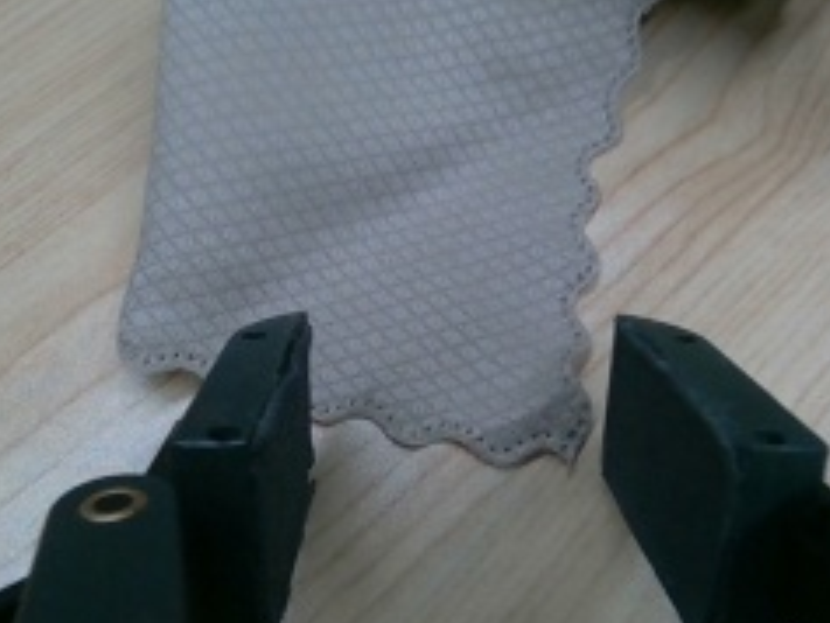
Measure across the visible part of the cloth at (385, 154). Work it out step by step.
True size ≈ 6.6 cm
Edge pixels: (157, 108), (593, 196)
Apparent size = √((593 − 157)² + (196 − 108)²) = 445 px
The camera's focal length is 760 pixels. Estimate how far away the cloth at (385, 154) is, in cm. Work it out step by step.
Depth = focal length × true size ÷ apparent size = 760 × 6.6 ÷ 445 = 11.3 cm
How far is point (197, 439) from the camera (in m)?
0.07
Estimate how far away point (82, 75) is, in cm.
14.9
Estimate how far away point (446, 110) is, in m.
0.12
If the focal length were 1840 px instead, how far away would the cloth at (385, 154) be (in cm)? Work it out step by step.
Depth = focal length × true size ÷ apparent size = 1840 × 6.6 ÷ 445 = 27.3 cm
